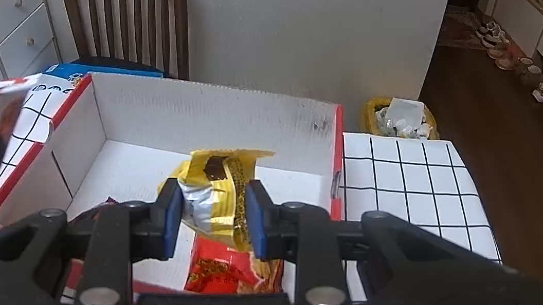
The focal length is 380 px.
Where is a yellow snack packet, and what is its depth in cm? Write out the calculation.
Pixel: (212, 178)
Edges: (204, 236), (226, 150)
Apparent size = √((226 - 204)² + (236 - 150)²) = 89 px
True size ≈ 3.5 cm
Depth = focal length × true size / apparent size = 380 × 3.5 / 89 = 14.9 cm
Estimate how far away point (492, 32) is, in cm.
208.3
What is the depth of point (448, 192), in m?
0.394
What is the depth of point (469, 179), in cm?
40.5
